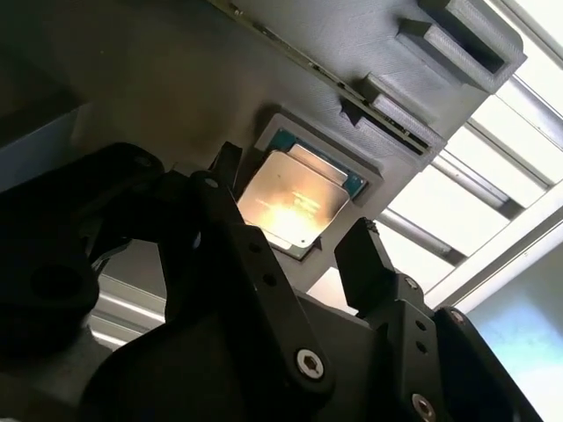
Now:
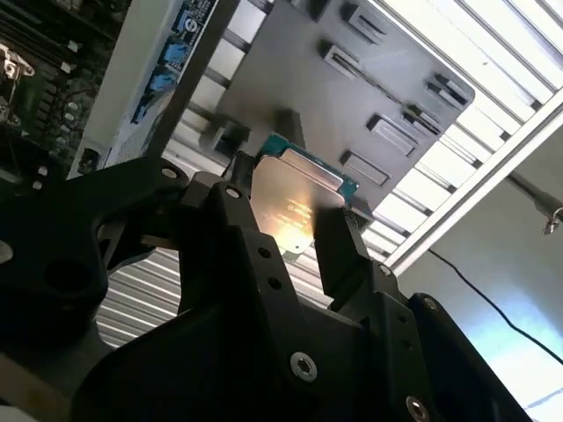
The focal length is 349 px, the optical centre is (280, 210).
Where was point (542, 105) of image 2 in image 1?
out of view
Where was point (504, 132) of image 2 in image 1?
out of view
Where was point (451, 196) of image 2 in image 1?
[456, 271]
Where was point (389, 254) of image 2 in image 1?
hidden
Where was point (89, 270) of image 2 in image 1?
on the gripper
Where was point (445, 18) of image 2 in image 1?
out of view
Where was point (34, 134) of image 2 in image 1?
out of view
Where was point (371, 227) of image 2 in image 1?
hidden
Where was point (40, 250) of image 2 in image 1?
on the gripper
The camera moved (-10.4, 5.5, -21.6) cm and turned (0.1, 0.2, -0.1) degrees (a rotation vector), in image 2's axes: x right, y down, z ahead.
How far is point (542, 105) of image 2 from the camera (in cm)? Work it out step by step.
In image 1: out of view, so can't triangulate
Depth: about 36.9 cm
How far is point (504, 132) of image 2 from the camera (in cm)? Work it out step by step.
In image 1: out of view, so can't triangulate
Depth: about 38.3 cm
